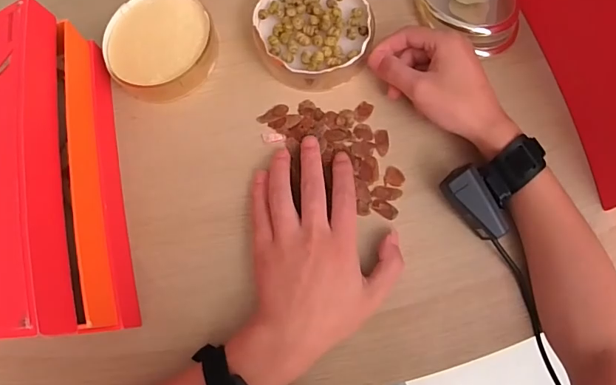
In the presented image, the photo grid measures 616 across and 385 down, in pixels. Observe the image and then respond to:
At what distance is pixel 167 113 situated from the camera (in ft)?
1.421

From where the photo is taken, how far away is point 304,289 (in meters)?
0.351

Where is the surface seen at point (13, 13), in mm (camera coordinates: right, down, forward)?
(-250, -151, 307)

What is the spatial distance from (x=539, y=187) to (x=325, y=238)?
0.187 metres

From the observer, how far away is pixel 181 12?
1.358ft

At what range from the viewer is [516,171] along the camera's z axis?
35.2 centimetres

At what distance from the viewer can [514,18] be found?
1.409 feet

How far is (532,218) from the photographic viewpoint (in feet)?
1.175

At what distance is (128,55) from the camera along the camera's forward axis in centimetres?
41.3

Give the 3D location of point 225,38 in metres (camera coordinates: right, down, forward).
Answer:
(-0.085, -0.163, 0.455)

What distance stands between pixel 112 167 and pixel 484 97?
1.144ft

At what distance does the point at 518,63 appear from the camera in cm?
45.7

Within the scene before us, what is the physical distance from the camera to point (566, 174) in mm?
415

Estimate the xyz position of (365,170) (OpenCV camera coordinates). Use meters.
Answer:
(0.053, -0.019, 0.417)
